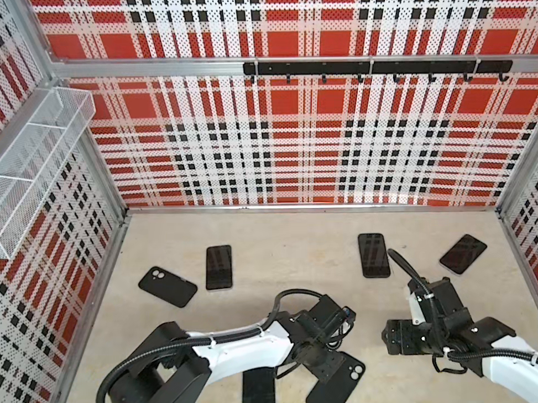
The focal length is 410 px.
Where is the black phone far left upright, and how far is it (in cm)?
(219, 271), 107.8 cm
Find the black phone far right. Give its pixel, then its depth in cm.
(468, 250), 116.0 cm
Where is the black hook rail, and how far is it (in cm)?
(251, 69), 89.1 cm
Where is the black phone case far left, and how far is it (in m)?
(161, 282), 1.067 m
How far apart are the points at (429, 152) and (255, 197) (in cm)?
53.4
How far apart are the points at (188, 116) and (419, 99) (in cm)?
58.6
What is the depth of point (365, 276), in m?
1.076
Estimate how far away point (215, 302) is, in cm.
102.4
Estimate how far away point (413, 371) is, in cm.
91.1
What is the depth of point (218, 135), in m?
1.090
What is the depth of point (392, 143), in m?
1.122
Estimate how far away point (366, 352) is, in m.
0.936
